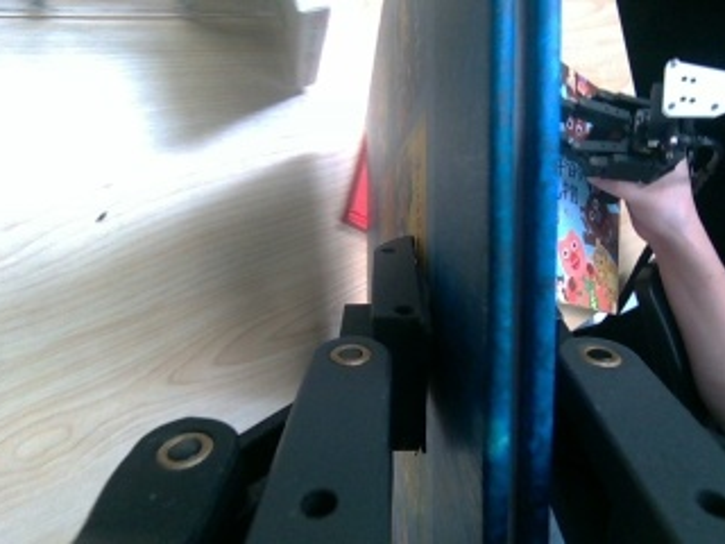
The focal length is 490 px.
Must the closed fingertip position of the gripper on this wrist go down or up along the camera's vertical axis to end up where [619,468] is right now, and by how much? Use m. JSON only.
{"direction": "down", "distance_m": 0.020}

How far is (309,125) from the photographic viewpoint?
14.18 inches

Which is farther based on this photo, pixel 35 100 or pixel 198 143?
pixel 198 143

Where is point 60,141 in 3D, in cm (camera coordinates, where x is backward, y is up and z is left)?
(-27.5, 7.0, 16.3)

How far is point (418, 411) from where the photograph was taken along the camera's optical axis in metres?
0.09

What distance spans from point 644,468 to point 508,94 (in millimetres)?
45

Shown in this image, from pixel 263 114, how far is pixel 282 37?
6.0cm

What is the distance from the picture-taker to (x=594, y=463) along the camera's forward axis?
0.195ft

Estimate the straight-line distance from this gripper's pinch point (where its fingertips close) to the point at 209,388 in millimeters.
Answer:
240

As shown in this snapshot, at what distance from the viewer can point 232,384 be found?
0.32 metres

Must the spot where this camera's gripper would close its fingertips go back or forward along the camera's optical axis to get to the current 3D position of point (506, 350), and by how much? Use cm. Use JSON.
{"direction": "back", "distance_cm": 5.1}

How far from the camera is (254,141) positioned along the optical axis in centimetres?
33.7

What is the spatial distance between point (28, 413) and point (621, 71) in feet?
2.33

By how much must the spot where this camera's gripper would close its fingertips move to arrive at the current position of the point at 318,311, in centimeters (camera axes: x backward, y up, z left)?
(-24.6, -2.6, 4.8)

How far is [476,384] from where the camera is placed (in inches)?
2.55

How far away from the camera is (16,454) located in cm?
25.8

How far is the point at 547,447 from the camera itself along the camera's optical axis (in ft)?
0.20

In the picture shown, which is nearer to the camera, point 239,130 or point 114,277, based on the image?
point 114,277

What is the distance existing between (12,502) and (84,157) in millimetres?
181

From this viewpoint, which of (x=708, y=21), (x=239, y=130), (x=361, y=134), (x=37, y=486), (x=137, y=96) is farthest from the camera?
(x=708, y=21)

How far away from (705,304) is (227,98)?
0.47 metres

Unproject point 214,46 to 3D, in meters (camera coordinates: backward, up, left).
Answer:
(-0.324, 0.146, 0.096)

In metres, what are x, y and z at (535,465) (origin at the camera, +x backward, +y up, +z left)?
(-0.061, -0.025, -0.022)

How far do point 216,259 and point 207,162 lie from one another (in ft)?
0.20

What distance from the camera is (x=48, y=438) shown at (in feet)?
0.87

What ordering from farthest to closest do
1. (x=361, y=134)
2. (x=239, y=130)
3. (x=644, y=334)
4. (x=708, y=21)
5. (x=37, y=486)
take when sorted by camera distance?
(x=708, y=21) → (x=644, y=334) → (x=361, y=134) → (x=239, y=130) → (x=37, y=486)

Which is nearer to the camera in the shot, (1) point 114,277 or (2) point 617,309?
(1) point 114,277
